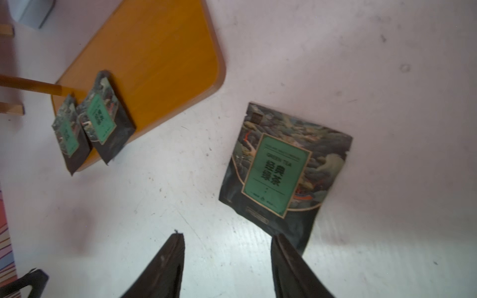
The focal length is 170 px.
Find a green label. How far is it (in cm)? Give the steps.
Position in the image: (280, 159)
Edges: (261, 205), (287, 143)
Size in the image = sqrt((287 - 261)^2 + (205 - 143)^2) = 67 px
True size ≈ 5.0 cm
Depth = focal length * true size / size in the image = 170 * 5.0 / 67 = 12.7 cm
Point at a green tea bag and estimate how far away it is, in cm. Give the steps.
Position in the image: (75, 147)
Edges: (61, 105), (80, 165)
Size in the image = sqrt((80 - 61)^2 + (165 - 105)^2) = 63 px
True size ≈ 9.2 cm
Depth = focal length * true size / size in the image = 170 * 9.2 / 63 = 24.8 cm
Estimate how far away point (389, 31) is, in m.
0.101
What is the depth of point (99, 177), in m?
0.242
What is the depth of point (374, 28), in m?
0.104
